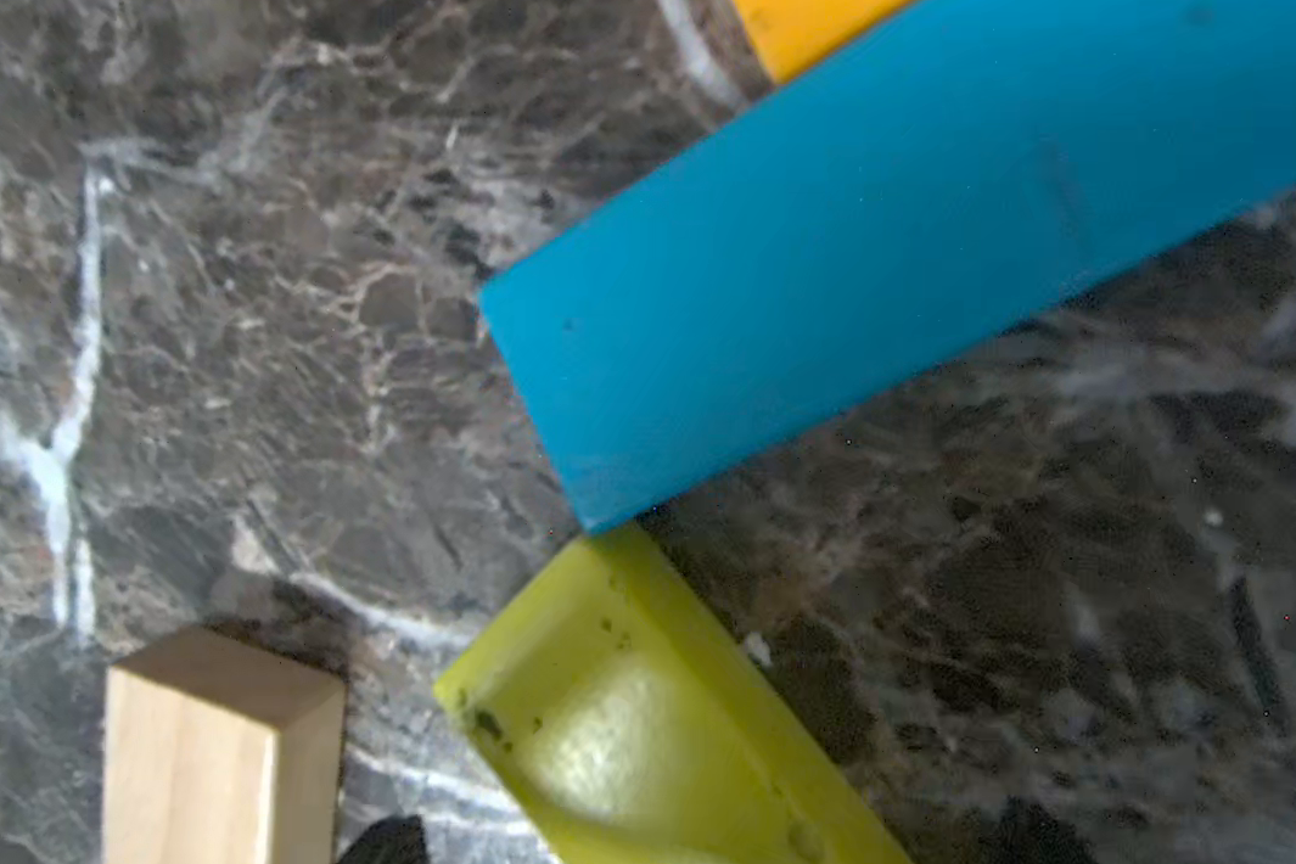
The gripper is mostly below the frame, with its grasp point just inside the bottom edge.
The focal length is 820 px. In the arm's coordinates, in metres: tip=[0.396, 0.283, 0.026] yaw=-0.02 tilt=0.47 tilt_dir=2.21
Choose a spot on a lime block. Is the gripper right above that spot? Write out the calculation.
Lime block: at (627, 712)
Spot straight below the gripper: (702, 855)
Offset right in the image ≈ -0.007 m
Offset up in the image ≈ 0.018 m
Image right, in the arm's axes = (cos(yaw), sin(yaw)) = (cos(-0.02), sin(-0.02)) = (1.000, -0.020)
Image up, in the arm's axes = (-sin(yaw), cos(yaw)) = (0.020, 1.000)
Move = offset right × image right + offset up × image up = -0.007 × (1.000, -0.020) + 0.018 × (0.020, 1.000) = (-0.007, 0.018) m
Goal = tip + move = (0.396, 0.283) + (-0.007, 0.018) = (0.389, 0.301) m
Distance to move = √((-0.007)² + 0.018²) = 0.019 m
Lined up (within 0.02 m)? 0.019 < 0.02, so yes
